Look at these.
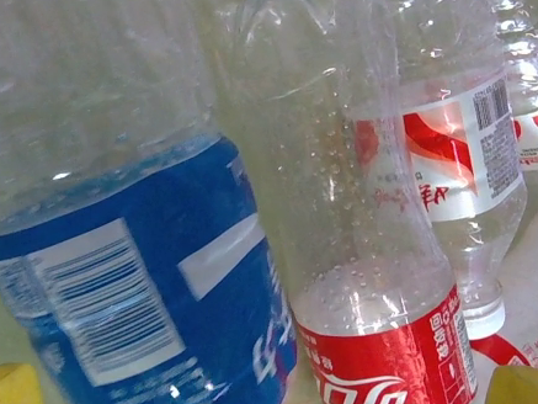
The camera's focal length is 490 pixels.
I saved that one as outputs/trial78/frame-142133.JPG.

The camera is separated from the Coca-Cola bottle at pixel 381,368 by 16.3 cm.
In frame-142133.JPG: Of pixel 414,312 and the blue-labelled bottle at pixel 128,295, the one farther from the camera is pixel 414,312.
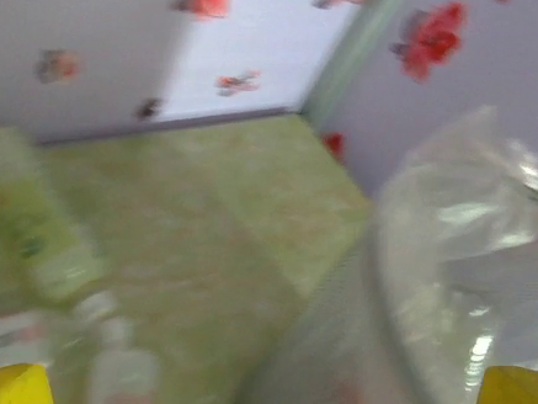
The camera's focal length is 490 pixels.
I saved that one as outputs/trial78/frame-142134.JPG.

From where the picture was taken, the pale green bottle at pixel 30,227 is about 43.0 cm away.
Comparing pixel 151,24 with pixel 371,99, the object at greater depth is pixel 371,99.
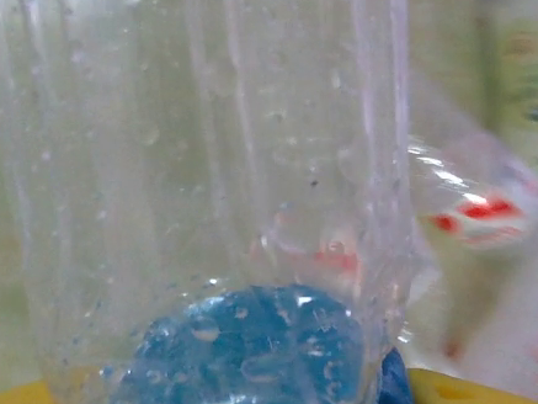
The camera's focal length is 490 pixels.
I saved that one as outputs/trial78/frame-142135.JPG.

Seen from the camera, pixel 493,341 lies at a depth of 30.8 cm.
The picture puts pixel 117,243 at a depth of 23.3 cm.
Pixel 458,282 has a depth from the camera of 36.0 cm.
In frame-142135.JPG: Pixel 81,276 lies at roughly 22.3 cm from the camera.
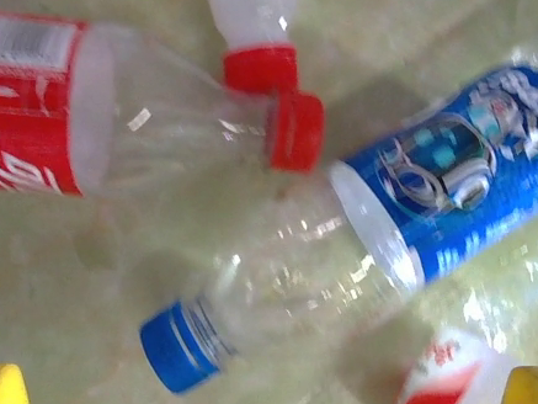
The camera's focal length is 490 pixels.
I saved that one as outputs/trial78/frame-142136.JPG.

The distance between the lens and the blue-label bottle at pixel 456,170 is 16.3 cm.
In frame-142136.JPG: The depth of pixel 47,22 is 15.3 cm.
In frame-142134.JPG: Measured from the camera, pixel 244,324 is 52.1 cm away.
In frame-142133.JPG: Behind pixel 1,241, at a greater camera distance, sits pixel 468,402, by 7.8 cm.
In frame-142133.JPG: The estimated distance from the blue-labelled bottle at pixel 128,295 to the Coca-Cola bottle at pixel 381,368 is 10.0 cm.
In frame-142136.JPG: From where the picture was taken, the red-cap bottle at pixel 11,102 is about 14.3 cm away.
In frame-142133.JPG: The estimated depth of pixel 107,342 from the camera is 9.7 cm.
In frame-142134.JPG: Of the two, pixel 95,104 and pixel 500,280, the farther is pixel 95,104.
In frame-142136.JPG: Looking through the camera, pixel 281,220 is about 21.0 cm away.
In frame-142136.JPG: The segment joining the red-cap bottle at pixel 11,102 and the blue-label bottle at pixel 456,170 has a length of 14.2 cm.
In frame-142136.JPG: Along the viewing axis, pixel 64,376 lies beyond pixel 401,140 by 2.6 cm.
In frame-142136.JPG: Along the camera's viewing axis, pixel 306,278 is 19.6 cm out.
